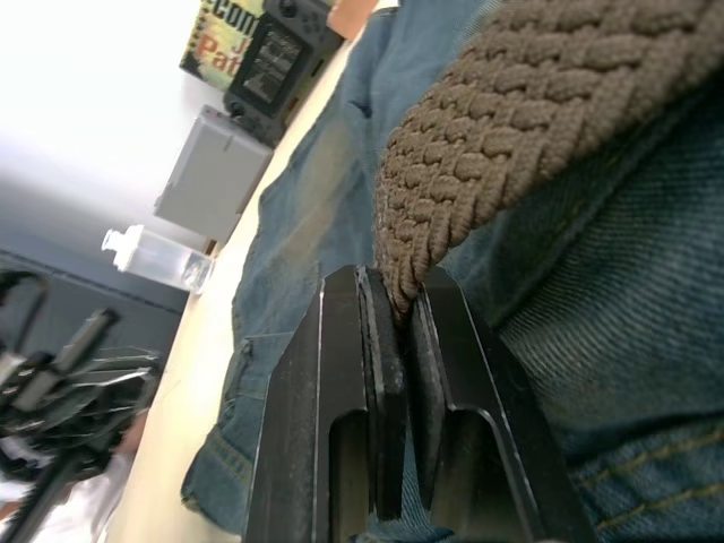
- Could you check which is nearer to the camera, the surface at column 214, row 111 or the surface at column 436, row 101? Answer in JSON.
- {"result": "surface at column 436, row 101"}
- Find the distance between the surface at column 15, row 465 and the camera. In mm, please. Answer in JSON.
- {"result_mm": 210}
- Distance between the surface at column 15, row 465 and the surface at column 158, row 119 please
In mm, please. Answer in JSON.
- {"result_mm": 683}
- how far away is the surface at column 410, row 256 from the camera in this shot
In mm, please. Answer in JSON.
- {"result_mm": 70}
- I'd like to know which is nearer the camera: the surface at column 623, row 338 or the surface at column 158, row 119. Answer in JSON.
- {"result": "surface at column 623, row 338"}
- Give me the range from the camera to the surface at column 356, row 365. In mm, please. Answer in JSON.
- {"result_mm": 61}
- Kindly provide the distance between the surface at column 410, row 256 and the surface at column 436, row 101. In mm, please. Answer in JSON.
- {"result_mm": 27}
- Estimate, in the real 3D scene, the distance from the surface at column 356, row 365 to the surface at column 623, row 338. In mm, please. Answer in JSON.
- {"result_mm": 43}
